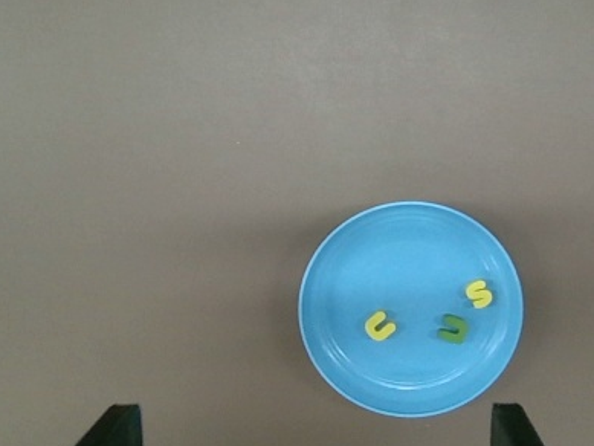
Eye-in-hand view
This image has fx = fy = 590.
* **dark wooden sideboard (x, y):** Not found
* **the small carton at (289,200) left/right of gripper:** Not in frame
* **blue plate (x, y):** (384,255)
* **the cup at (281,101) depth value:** Not visible
